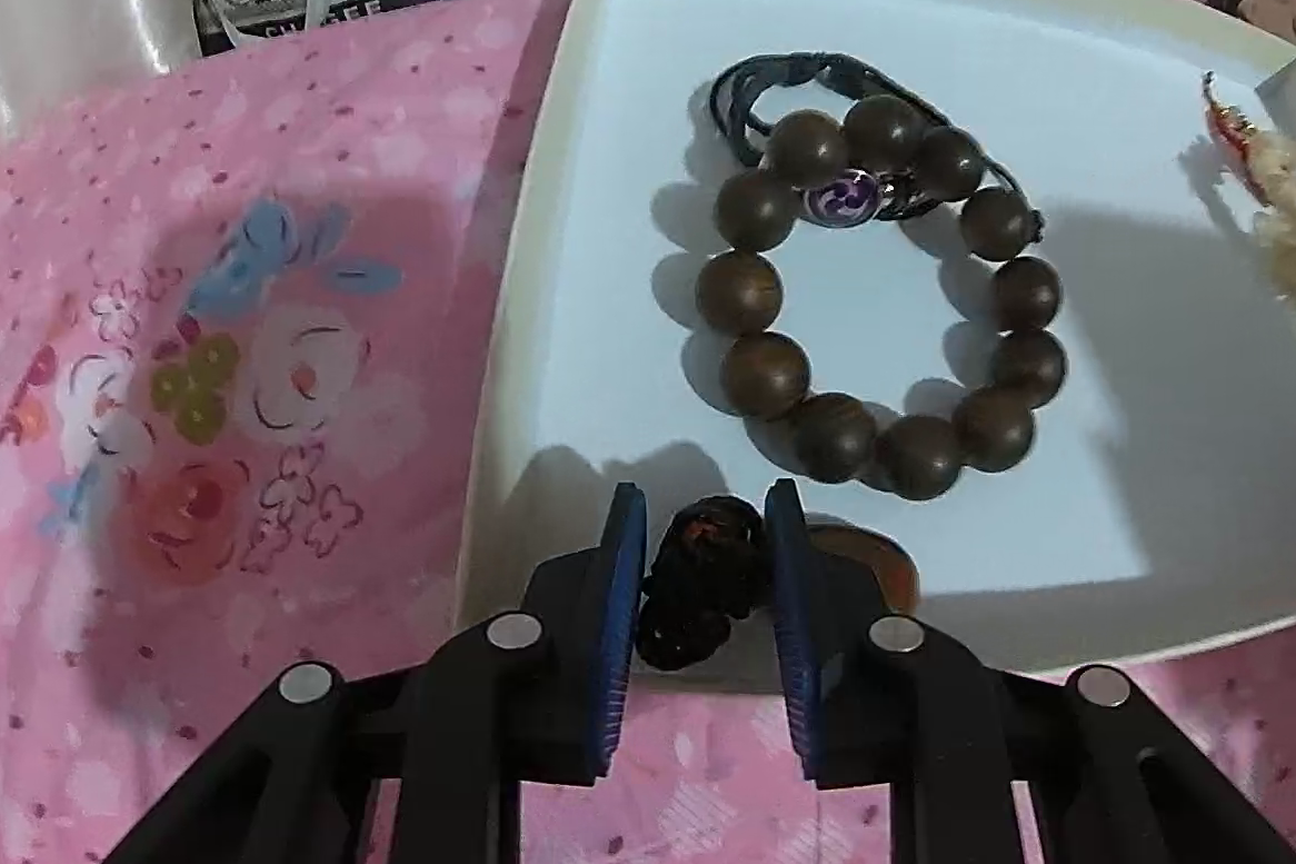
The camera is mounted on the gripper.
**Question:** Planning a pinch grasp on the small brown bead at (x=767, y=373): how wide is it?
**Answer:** 1.8 cm

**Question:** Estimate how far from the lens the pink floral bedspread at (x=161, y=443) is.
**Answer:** 12.3 cm

